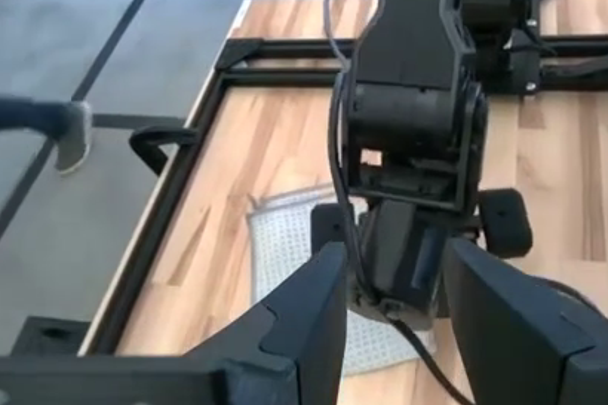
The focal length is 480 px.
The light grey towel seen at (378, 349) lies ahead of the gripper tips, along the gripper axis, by 28 centimetres.
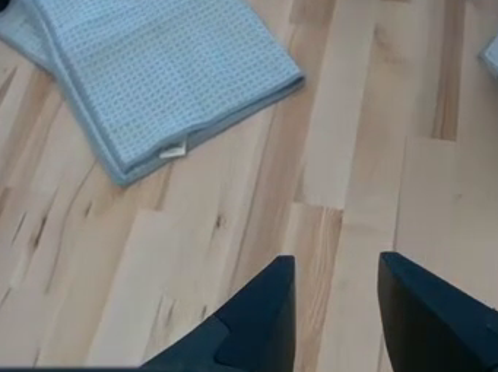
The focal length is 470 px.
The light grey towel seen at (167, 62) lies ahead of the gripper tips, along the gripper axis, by 39 centimetres.
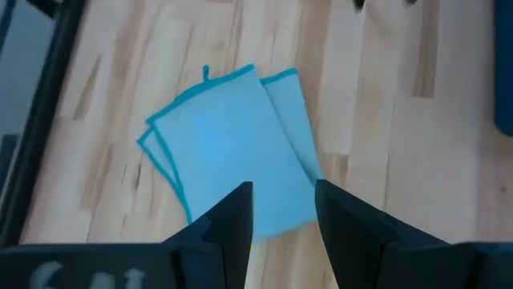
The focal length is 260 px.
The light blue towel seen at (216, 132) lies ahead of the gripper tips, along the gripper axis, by 22 centimetres.
